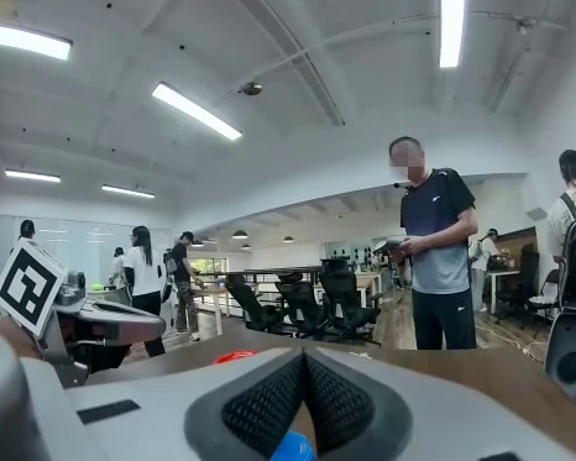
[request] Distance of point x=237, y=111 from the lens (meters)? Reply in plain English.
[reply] I'd estimate 2.86m.
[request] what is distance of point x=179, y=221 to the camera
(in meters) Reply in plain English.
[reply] I'd estimate 5.35m.
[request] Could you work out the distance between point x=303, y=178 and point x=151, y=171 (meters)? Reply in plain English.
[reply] Just about 3.92m.
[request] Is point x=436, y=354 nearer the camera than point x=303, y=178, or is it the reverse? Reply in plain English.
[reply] It looks like point x=436, y=354 is nearer.
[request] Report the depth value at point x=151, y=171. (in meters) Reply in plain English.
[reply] Point x=151, y=171 sits about 4.24m away.
